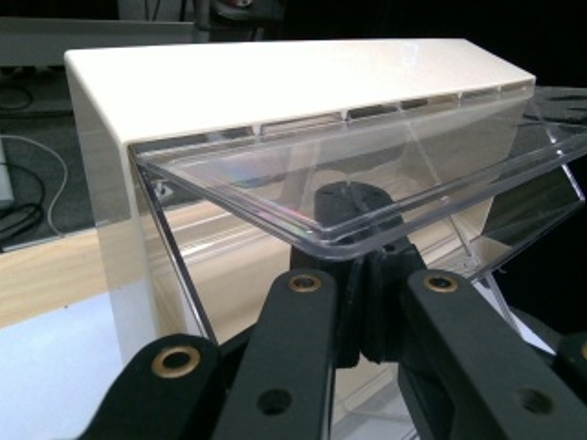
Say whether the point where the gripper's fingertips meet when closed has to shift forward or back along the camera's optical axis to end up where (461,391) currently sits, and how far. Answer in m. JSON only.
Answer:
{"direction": "back", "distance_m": 0.055}

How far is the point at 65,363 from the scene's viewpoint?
32.0 cm

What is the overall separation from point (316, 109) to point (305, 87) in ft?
0.06

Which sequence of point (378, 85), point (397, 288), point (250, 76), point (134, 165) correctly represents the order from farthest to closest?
point (378, 85) > point (250, 76) > point (134, 165) > point (397, 288)

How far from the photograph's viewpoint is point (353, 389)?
13.44 inches

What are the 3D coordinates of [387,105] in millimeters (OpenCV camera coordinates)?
(44, -53, 183)

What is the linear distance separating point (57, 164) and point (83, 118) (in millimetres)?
1454

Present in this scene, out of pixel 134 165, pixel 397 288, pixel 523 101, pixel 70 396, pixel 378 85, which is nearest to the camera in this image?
pixel 397 288

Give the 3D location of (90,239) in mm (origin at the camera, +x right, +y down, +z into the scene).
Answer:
(-213, 20, 435)

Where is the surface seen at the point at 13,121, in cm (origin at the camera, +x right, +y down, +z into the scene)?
(-101.8, -35.9, 151.9)

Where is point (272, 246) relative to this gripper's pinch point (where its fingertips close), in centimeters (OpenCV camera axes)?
(-3.1, 1.6, 15.6)

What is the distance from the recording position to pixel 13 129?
58.75 inches

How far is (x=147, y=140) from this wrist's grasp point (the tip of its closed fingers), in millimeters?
65

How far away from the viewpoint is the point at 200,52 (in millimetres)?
175

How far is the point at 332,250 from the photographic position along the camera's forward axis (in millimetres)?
75

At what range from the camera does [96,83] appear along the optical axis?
14.1 centimetres

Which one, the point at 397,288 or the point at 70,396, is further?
the point at 70,396

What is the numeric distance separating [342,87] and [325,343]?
144 mm

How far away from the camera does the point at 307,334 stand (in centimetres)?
6.3

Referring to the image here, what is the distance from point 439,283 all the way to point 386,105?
12.5cm

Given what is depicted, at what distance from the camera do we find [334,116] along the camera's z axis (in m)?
0.17

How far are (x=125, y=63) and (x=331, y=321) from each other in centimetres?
13.6

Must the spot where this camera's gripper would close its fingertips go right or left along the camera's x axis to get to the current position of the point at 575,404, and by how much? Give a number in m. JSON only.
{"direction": "right", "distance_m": 0.017}

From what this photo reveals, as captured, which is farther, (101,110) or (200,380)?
(101,110)

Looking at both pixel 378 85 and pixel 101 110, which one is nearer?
pixel 101 110

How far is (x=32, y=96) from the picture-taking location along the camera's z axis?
1.65 m
